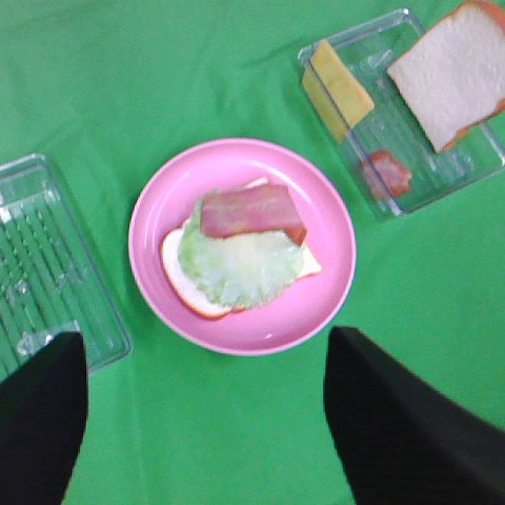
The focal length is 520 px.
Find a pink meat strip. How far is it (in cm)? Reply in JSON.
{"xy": [263, 207], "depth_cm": 45.9}
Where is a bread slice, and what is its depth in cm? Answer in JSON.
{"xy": [464, 71], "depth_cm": 49.0}
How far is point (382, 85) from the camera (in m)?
0.576
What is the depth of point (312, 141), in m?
0.548
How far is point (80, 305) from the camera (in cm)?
47.6
